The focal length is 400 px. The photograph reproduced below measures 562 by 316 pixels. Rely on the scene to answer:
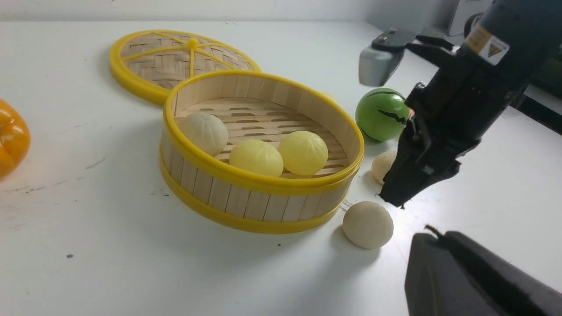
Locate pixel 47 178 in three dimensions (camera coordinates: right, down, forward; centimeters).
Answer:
(-22.0, 1.5, 37.2)

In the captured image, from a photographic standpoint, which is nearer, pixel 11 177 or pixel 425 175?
pixel 425 175

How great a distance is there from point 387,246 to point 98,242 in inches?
10.91

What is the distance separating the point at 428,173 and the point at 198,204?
0.212m

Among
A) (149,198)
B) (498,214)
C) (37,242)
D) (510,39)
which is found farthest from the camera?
(498,214)

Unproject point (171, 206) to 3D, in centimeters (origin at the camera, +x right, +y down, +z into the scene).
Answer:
(-10.9, 4.2, 38.6)

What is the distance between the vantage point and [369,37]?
1020mm

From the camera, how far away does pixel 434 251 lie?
0.102 m

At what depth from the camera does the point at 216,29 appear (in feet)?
2.584

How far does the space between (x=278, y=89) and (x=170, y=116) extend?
179mm

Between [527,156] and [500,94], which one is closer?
[500,94]

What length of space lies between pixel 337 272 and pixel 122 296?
0.187 meters

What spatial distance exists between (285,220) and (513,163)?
1.522ft

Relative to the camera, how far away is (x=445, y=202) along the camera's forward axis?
0.511m

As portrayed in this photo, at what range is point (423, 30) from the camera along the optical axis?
4.558ft

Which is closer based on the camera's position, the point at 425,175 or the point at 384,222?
the point at 425,175

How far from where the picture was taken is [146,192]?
1.281 feet

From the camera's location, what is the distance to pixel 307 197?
37.0cm

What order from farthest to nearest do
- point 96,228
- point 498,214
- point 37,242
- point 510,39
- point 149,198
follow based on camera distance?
1. point 498,214
2. point 149,198
3. point 96,228
4. point 37,242
5. point 510,39

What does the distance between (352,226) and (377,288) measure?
6.3 cm

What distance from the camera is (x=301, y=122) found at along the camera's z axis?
524 mm

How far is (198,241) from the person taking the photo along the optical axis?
0.360 metres

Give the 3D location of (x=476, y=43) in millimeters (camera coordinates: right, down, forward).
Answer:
(145, -90, 300)
